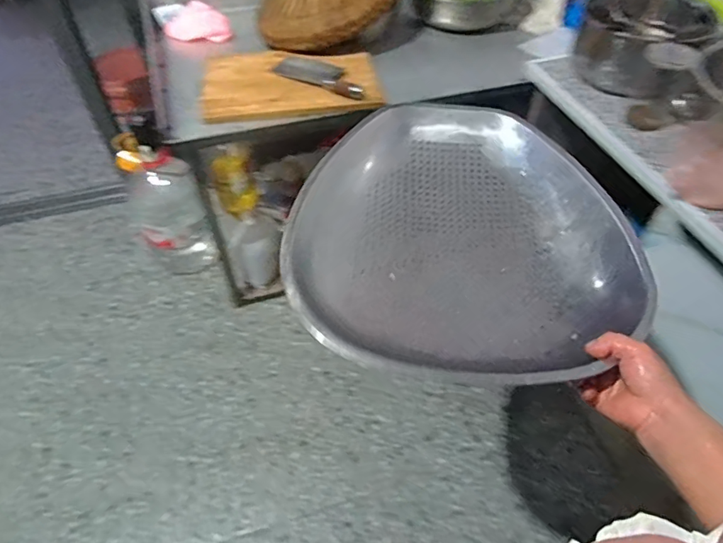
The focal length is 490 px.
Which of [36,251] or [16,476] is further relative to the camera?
[36,251]

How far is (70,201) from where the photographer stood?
2053mm

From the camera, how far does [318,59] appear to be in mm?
1306

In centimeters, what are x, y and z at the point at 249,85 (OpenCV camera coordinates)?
(-27.9, -46.3, 122.8)

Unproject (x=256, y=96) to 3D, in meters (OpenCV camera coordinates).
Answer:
(-0.258, -0.429, 1.212)

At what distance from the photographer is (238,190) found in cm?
183.3

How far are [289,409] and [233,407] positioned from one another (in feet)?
0.525

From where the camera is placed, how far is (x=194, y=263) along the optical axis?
69.05 inches

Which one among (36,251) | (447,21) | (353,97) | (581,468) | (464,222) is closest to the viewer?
(464,222)

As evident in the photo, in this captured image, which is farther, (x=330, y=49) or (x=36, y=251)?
(x=36, y=251)

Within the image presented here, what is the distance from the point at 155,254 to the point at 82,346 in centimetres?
38.8

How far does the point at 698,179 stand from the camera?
88.9 cm

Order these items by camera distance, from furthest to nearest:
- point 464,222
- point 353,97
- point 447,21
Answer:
point 447,21 > point 353,97 > point 464,222

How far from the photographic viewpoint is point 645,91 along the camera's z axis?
1.095 m

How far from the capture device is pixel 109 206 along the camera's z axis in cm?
190.7

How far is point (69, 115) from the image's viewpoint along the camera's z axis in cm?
220.8

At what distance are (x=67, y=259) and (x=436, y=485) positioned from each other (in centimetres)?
147.9

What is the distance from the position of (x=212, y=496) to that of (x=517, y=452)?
0.825 meters

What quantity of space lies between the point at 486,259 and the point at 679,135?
67.5 cm

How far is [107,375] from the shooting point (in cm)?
148.6

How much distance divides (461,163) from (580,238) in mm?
197

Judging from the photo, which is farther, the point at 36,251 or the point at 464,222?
the point at 36,251

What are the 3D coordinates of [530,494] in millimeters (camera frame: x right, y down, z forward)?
(448, 590, 1304)
